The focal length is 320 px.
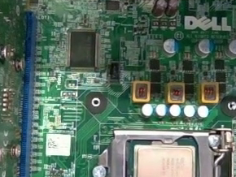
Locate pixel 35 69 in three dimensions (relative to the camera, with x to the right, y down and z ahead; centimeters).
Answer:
(-4.6, -1.0, 17.8)

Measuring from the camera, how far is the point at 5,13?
136mm

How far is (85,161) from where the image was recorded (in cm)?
17.3

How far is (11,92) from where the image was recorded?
0.15 meters

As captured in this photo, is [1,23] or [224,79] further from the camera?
[224,79]

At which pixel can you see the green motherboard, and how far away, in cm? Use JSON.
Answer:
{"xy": [98, 22], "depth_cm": 18.3}

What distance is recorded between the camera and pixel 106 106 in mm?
177

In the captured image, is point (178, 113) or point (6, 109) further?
point (178, 113)

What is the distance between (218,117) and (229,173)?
0.101 feet

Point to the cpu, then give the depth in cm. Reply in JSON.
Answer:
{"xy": [167, 174], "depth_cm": 16.8}

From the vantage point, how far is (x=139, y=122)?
176 millimetres

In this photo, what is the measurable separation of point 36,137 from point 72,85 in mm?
34

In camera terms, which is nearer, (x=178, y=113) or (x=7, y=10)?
(x=7, y=10)

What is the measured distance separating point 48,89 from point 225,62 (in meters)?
0.10

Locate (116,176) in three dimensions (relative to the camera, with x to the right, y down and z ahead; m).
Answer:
(-0.001, 0.047, 0.170)

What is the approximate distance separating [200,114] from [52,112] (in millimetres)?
80

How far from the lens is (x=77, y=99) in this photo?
0.18m

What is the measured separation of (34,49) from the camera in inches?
6.98

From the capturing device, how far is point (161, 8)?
0.585 feet
